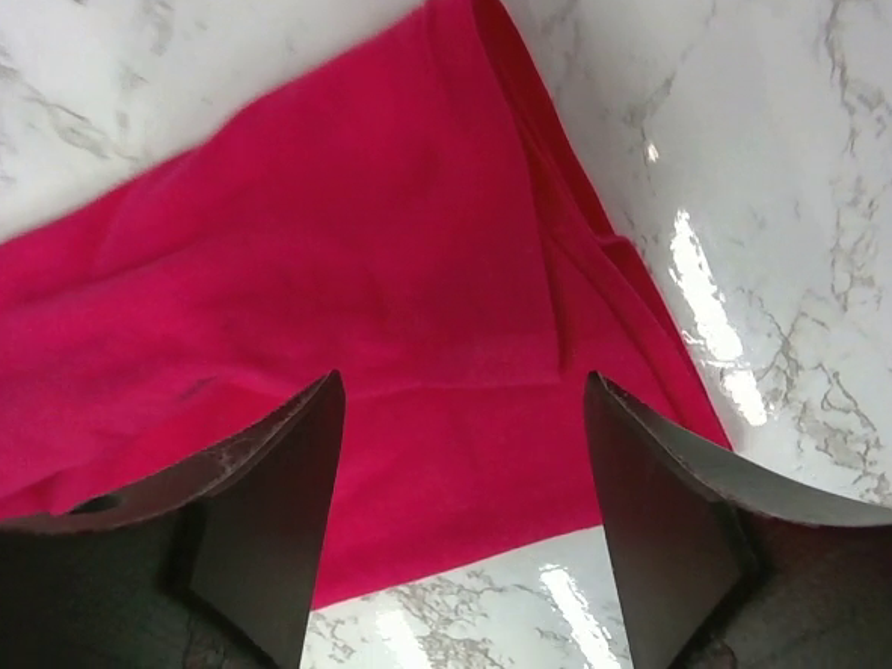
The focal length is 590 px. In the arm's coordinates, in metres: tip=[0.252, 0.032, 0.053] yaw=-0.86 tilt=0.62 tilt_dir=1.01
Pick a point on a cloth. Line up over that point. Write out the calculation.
Cloth: at (393, 224)
Spot straight below the gripper: (480, 356)
Offset right in the picture ≈ -0.024 m
Offset up in the picture ≈ 0.038 m
Picture right, in the arm's axes = (cos(yaw), sin(yaw)) = (cos(-0.86), sin(-0.86)) = (0.652, -0.758)
Picture up, in the arm's axes = (-sin(yaw), cos(yaw)) = (0.758, 0.652)
Move = offset right × picture right + offset up × picture up = -0.024 × (0.652, -0.758) + 0.038 × (0.758, 0.652) = (0.013, 0.043) m
Goal = tip + move = (0.252, 0.032) + (0.013, 0.043) = (0.265, 0.075) m
Distance to move = √(0.013² + 0.043²) = 0.045 m
Lined up before the move (within 0.02 m)? 0.045 ≥ 0.02, so no
